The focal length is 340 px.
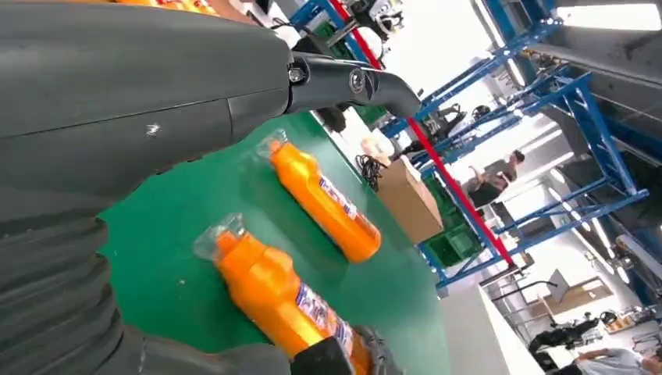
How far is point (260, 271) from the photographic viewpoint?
0.345 m

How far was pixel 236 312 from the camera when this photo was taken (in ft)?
1.232

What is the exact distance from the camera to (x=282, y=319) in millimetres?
344

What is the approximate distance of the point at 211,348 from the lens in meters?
0.325
